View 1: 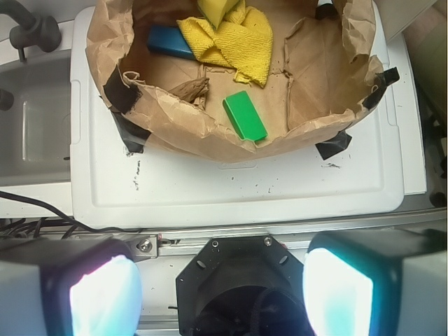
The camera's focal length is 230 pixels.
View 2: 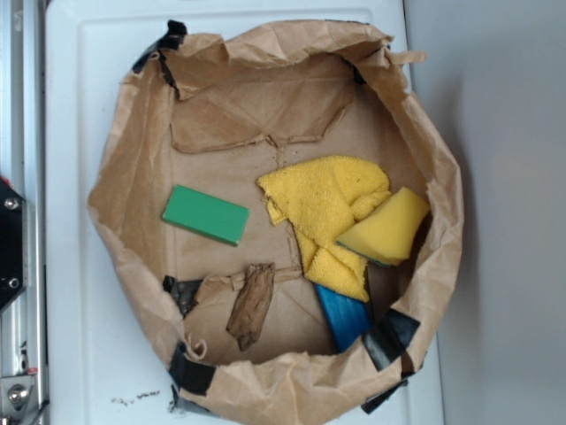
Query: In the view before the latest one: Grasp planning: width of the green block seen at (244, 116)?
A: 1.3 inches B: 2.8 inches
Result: A
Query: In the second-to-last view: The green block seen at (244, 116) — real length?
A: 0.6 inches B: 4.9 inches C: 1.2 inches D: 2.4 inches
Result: D
